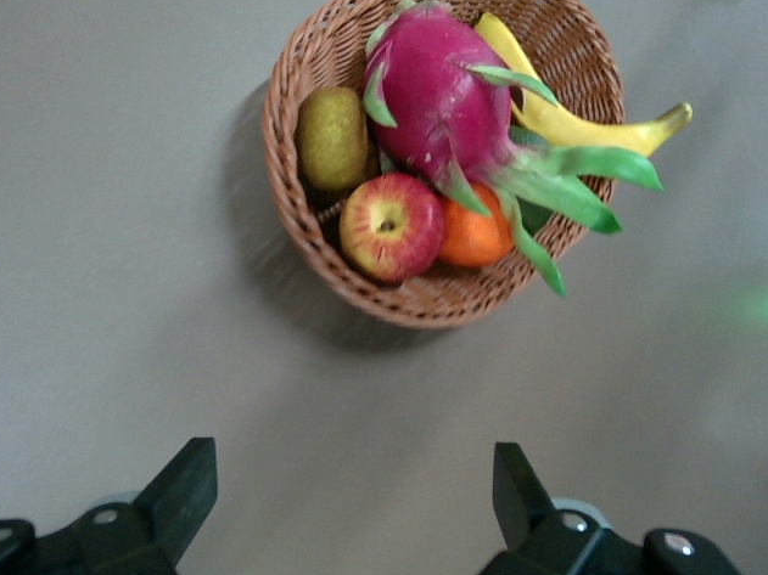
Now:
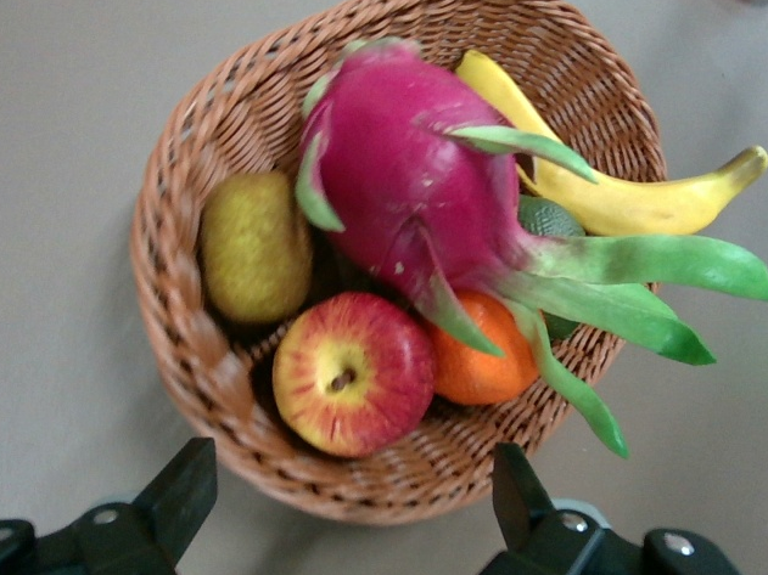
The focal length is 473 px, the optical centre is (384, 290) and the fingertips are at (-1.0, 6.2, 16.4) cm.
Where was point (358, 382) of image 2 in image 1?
[397, 228]
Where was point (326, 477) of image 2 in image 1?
[371, 287]
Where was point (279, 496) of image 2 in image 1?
[341, 291]
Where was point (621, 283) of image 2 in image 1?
[568, 177]
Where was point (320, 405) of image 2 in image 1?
[372, 239]
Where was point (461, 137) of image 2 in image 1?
[476, 72]
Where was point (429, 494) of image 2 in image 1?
[432, 311]
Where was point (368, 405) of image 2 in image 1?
[403, 240]
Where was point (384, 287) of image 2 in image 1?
[415, 172]
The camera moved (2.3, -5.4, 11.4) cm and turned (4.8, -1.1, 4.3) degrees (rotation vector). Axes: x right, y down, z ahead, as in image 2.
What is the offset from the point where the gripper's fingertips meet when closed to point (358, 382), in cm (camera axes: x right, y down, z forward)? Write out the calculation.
In image 1: (397, 228)
Lens distortion: small
With the camera's turn undone = (397, 228) rotated by (-4.8, 1.1, -4.3) degrees = (403, 267)
Disparity in y = 267 - 382 = -115 px
Pixels from centre = 267 - 290 = -23 px
Depth = (focal length * move down - pixels from centre * move ahead) / disparity = (473 * (-5.4) - (-23) * 11.4) / (-115) = (-2554.2 - (-262.2)) / (-115) = -2292 / (-115) = 19.9 cm
Right of the camera = (x - centre x) * depth / focal length = (358 - 384) * 19.9 / 473 = -1.1 cm
Down from the camera = (y - centre y) * depth / focal length = (382 - 290) * 19.9 / 473 = 3.9 cm
Offset = (right, down, depth) - fingertips = (-1.1, 3.9, 19.9) - (-1.0, 6.2, 16.4) = (-0.1, -2.3, 3.5) cm
Is that point where the fingertips would close? no
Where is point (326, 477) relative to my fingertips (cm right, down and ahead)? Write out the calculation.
In image 1: (371, 287)
Lens distortion: small
With the camera's turn undone = (371, 287) rotated by (-4.8, 1.1, -4.3) degrees = (381, 327)
Disparity in y = 327 - 477 = -150 px
Pixels from centre = 327 - 290 = 37 px
Depth = (focal length * move down - pixels from centre * move ahead) / disparity = (473 * (-5.4) - 37 * 11.4) / (-150) = (-2554.2 - 421.8) / (-150) = -2976 / (-150) = 19.8 cm
Right of the camera = (x - centre x) * depth / focal length = (326 - 384) * 19.8 / 473 = -2.4 cm
Down from the camera = (y - centre y) * depth / focal length = (477 - 290) * 19.8 / 473 = 7.8 cm
Offset = (right, down, depth) - fingertips = (-2.4, 7.8, 19.8) - (-1.0, 6.2, 16.4) = (-1.4, 1.6, 3.4) cm
Is that point where the fingertips would close? no
